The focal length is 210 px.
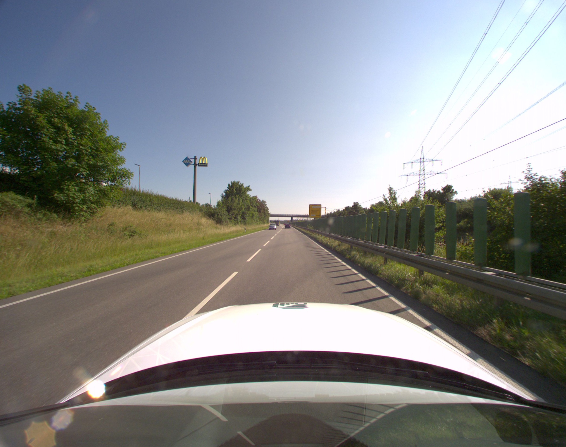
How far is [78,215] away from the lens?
11332mm

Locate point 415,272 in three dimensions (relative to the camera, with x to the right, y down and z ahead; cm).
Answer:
(347, 136, 574)

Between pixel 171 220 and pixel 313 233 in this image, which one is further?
pixel 313 233

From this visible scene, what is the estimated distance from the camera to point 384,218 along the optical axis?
25.6ft

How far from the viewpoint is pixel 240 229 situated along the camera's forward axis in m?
34.7

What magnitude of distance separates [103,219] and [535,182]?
753 inches

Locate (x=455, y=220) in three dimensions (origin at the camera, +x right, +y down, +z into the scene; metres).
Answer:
(3.58, -0.04, 4.49)

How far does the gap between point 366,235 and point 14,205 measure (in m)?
14.6

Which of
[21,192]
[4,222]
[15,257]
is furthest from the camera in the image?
[21,192]

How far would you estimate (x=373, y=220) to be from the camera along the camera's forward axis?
8510mm

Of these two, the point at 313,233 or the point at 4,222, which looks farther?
the point at 313,233

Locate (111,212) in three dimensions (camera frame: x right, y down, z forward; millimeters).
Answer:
(-12116, -688, 14596)

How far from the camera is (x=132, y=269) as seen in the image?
7.31m

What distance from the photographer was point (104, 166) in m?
11.4

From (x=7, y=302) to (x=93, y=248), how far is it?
18.2ft

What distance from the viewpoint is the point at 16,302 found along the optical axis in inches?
163

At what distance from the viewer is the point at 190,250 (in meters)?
12.1

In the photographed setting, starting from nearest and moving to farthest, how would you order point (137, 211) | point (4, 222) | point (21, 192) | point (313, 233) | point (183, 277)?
point (183, 277), point (4, 222), point (21, 192), point (137, 211), point (313, 233)

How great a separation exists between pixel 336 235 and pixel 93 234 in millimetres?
14491

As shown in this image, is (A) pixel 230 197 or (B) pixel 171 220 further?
(A) pixel 230 197

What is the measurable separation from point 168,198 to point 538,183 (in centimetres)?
2962

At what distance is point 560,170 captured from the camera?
15.5 feet

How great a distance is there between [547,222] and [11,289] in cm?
1193
